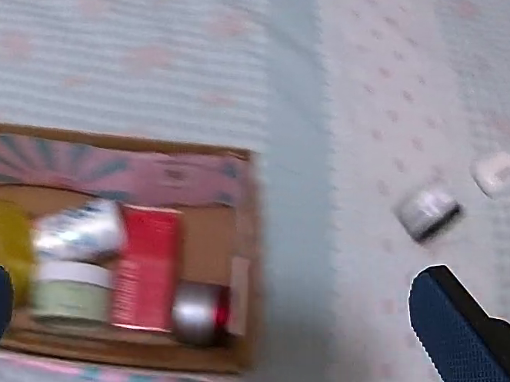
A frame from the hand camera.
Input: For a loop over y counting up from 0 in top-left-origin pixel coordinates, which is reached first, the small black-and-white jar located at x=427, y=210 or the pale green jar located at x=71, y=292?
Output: The small black-and-white jar
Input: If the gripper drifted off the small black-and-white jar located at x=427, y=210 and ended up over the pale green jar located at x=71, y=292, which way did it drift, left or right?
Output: Left
